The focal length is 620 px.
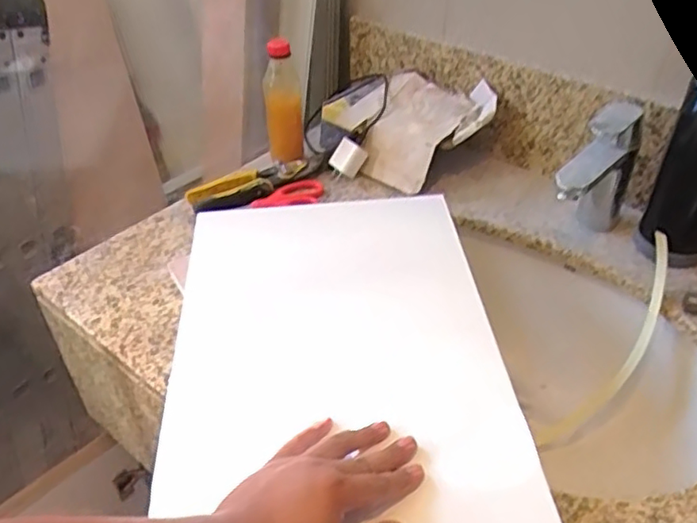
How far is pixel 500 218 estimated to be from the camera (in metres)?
0.80

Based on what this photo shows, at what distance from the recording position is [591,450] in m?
0.75

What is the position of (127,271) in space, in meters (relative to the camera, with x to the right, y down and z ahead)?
(-0.260, 0.012, 0.730)

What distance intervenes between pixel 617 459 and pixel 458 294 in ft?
0.97

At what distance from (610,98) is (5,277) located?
0.96 meters

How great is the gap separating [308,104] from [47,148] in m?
0.41

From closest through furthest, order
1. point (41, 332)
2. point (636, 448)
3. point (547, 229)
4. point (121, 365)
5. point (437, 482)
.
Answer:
point (437, 482), point (121, 365), point (636, 448), point (547, 229), point (41, 332)

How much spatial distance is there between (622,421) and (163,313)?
54.9 cm

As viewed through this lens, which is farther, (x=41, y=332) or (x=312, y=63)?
(x=41, y=332)

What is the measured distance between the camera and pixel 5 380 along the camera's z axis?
3.514 feet

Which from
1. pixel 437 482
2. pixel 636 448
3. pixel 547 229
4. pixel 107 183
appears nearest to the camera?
pixel 437 482

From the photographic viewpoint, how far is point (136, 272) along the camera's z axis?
0.73 m

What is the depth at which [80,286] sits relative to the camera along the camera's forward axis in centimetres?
71.2

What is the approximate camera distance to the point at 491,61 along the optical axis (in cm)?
84.1

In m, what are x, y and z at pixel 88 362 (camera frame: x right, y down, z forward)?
(-0.299, 0.116, 0.714)

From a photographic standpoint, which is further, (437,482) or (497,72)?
(497,72)

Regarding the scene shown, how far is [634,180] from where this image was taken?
78.9 cm

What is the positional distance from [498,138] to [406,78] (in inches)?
6.25

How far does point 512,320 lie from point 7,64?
87.2 cm

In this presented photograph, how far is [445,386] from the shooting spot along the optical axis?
1.942 feet

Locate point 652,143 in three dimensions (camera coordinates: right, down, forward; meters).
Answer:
(0.372, -0.144, 0.757)

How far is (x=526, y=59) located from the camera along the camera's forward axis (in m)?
0.82

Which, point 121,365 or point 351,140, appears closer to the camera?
point 121,365
